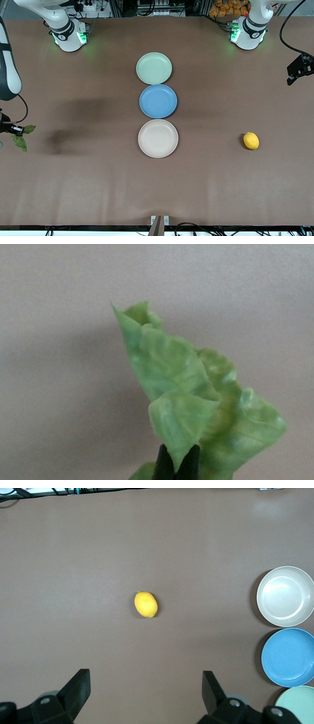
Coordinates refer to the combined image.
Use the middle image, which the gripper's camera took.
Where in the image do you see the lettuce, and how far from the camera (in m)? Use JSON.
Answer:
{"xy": [193, 403], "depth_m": 0.143}

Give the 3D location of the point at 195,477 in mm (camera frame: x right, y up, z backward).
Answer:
(14, -41, -138)

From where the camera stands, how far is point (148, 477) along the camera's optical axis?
16.0 centimetres

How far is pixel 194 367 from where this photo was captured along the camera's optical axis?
15.2cm

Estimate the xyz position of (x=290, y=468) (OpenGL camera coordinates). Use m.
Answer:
(0.117, -0.094, -0.329)

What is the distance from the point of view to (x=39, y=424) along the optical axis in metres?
0.33

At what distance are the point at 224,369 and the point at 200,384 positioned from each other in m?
0.02

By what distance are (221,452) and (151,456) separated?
18.5 cm

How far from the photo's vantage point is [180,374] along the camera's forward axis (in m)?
0.15

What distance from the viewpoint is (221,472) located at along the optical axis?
15.5cm

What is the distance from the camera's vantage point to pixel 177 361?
0.499 feet

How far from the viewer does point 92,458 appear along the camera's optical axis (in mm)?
333

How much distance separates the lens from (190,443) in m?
0.14
